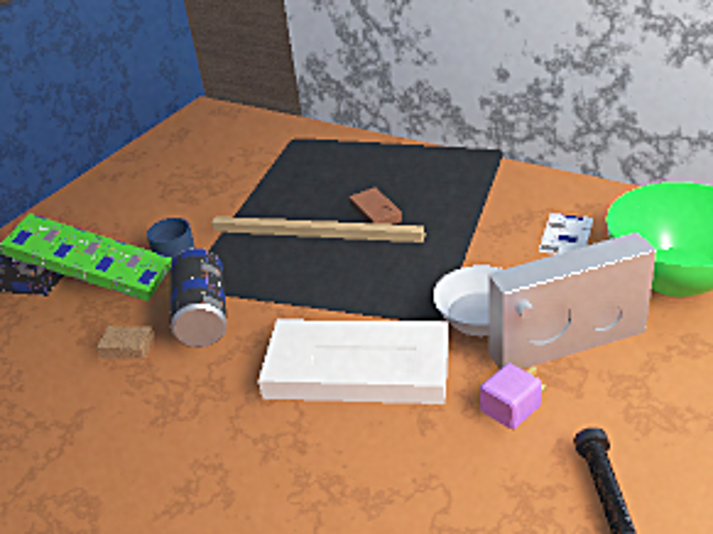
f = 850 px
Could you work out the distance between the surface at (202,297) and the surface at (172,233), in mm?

240

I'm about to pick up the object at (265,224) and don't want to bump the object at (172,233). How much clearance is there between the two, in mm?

36

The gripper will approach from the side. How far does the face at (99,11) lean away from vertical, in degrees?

0

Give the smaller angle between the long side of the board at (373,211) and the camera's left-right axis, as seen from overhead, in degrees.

64

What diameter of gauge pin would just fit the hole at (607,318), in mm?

33

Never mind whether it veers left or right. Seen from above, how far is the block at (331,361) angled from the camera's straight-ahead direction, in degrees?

78

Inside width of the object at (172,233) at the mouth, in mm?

56

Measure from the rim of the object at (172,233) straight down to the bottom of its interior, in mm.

34

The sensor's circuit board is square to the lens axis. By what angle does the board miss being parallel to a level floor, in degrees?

53

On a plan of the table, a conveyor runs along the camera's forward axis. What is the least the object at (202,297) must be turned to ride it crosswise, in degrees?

80

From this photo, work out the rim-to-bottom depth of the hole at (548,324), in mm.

4

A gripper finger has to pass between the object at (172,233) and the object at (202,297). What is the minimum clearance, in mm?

67

